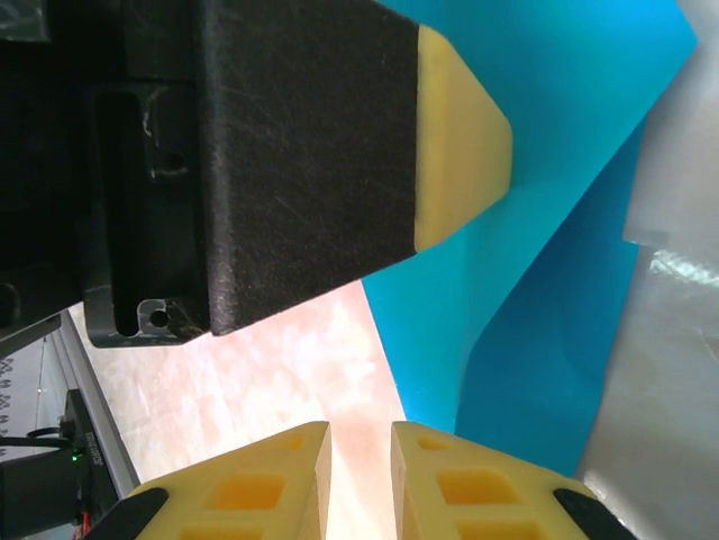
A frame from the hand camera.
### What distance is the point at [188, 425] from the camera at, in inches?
The camera is 9.7 in from the point at [188, 425].

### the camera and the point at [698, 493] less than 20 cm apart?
Yes.

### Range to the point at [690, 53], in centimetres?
Roughly 8.3 cm.

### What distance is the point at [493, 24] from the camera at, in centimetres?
11.3 cm or so.

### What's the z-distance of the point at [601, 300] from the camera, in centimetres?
The point at [601, 300] sits about 9.4 cm away.

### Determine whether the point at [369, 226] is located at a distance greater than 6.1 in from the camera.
No.

